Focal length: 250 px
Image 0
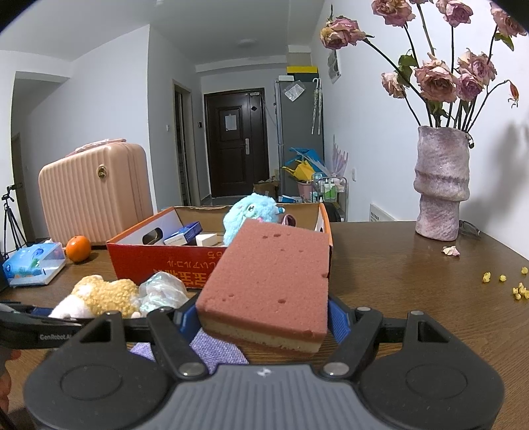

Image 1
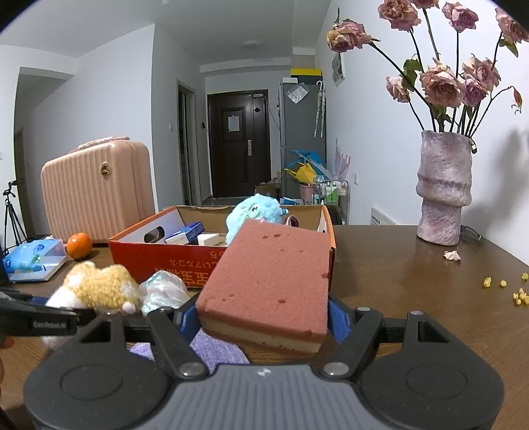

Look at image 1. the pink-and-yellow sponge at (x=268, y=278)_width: 6.4 centimetres
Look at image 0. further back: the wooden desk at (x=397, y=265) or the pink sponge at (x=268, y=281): the wooden desk
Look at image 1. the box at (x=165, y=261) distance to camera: 31.2 centimetres
